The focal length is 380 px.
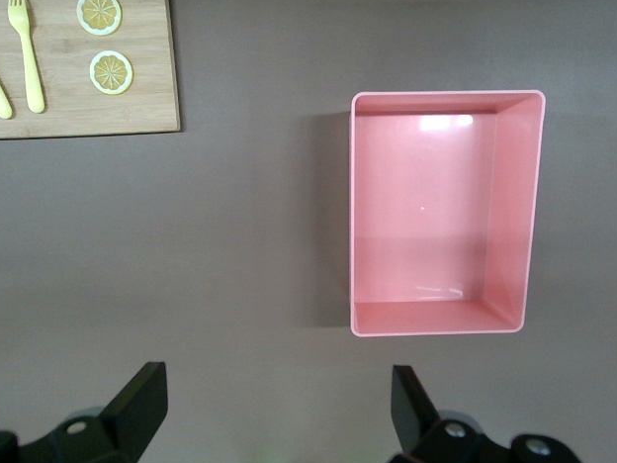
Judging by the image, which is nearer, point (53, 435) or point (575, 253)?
point (53, 435)

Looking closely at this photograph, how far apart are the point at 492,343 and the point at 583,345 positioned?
0.156 meters

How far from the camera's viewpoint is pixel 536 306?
0.628m

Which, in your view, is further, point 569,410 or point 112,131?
point 569,410

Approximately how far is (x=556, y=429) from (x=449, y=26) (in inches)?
27.59

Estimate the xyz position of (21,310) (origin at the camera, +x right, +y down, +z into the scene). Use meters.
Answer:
(-0.470, 0.129, 0.619)

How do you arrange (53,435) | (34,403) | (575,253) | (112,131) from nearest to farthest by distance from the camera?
(53,435)
(112,131)
(575,253)
(34,403)

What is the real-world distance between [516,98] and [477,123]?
0.260 ft

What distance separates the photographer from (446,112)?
1.870 ft

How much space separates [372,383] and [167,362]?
1.143ft

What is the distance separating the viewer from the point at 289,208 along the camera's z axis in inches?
23.42

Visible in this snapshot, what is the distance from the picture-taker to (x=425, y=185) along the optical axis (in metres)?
0.591

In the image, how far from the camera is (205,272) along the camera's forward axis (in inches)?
24.09

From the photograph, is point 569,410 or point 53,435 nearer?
point 53,435

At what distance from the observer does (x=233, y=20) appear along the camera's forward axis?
0.543 metres

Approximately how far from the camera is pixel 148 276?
0.612 m

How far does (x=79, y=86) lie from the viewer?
54.8 cm

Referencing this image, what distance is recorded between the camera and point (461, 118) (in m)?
0.573

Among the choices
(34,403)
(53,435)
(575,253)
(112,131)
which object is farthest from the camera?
(34,403)

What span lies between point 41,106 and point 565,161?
0.785 meters

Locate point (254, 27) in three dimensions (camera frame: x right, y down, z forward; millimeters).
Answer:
(-77, -292, 545)

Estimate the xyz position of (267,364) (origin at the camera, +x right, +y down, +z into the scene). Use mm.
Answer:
(-69, 224, 642)

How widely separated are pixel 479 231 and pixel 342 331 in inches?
10.75
